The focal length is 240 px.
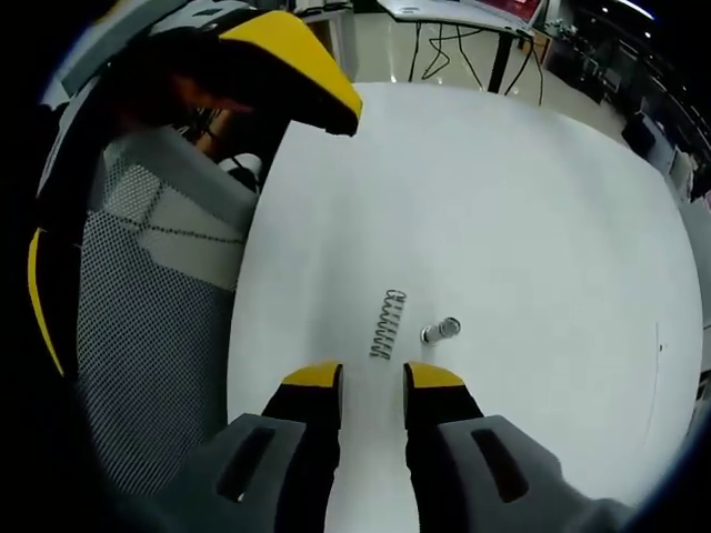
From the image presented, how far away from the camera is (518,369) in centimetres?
14.9

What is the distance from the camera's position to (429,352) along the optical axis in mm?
164

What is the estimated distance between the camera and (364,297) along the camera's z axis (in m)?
0.185

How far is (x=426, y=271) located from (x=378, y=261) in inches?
1.59

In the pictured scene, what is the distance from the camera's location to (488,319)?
0.169 meters

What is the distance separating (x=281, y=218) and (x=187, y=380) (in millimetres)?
187

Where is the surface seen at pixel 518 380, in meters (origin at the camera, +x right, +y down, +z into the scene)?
(0.126, 0.096, 0.145)

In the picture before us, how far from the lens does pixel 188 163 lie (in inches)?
6.09

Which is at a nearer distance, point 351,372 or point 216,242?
point 351,372

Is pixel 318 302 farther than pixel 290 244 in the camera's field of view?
No

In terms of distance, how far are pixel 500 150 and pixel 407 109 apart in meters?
0.142

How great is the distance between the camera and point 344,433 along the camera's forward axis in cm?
14.3

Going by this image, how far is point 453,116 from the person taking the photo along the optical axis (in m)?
0.272

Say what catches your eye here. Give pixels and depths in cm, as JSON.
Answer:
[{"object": "loose spring", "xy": [387, 323], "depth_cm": 17.5}]

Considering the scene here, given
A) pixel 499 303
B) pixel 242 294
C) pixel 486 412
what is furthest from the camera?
pixel 242 294

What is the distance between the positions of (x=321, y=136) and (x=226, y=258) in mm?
190

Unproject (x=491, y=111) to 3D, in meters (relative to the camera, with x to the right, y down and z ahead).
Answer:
(0.203, -0.242, 0.278)

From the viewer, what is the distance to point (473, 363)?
15.6 cm
